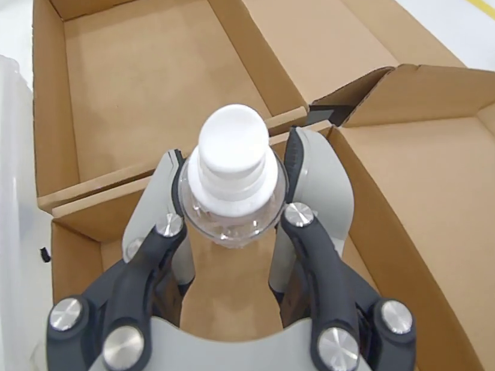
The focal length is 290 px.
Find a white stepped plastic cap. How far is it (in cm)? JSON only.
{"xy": [233, 166], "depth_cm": 7.7}
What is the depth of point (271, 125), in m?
0.222
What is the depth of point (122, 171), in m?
0.208
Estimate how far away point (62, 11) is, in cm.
38.4
